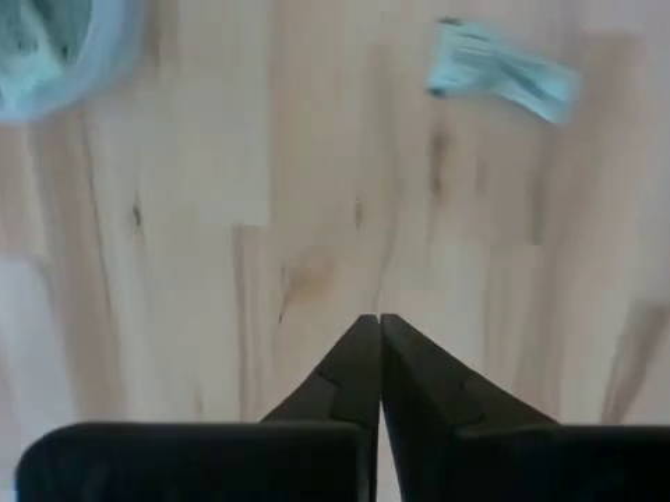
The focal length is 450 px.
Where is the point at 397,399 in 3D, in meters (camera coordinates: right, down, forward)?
(0.012, 0.028, 0.084)

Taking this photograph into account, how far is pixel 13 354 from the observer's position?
0.915ft

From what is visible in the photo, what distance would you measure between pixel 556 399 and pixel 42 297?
0.292 meters

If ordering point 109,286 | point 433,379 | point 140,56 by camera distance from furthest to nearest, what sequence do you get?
point 109,286 > point 140,56 > point 433,379

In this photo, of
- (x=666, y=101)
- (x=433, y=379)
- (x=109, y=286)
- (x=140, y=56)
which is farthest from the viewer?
(x=109, y=286)

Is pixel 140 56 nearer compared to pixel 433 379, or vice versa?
pixel 433 379

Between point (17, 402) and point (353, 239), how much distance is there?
248 millimetres

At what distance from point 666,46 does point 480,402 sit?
192mm

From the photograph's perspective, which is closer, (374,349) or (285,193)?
(374,349)

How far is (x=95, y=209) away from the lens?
241mm

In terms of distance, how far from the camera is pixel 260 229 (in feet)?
0.754

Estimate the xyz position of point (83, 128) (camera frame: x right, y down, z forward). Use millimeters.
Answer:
(-128, -62, 228)

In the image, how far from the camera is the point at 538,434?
0.126ft

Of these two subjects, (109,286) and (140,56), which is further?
(109,286)

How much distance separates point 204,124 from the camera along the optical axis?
8.60 inches

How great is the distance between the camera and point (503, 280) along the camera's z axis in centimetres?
21.8

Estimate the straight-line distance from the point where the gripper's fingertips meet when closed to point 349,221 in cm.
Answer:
11.7

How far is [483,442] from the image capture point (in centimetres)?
4.9

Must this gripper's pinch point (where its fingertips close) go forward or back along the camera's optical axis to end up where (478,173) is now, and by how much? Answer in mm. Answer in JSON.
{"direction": "forward", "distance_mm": 97}

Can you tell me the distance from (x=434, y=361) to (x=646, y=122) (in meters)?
0.175

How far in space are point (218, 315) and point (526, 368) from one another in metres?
0.165

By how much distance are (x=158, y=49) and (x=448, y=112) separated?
0.138 m

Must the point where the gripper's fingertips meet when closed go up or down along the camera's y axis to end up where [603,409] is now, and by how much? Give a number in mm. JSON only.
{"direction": "down", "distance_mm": 62}

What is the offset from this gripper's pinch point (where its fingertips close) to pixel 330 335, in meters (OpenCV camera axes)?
(-0.013, 0.026, 0.132)

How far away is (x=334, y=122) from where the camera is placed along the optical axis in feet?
0.685

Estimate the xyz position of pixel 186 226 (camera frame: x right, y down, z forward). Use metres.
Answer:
(-0.078, -0.013, 0.236)

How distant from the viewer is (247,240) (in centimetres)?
23.3
